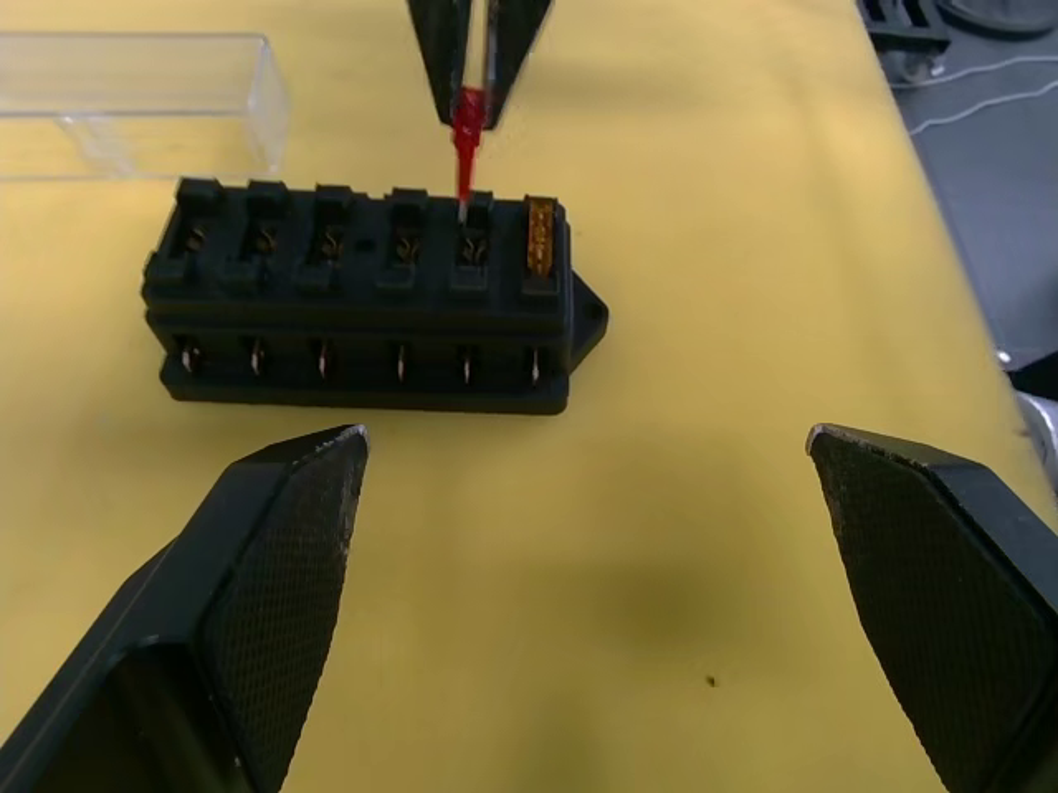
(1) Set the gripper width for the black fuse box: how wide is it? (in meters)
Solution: 0.047 meters
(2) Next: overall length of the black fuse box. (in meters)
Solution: 0.102 meters
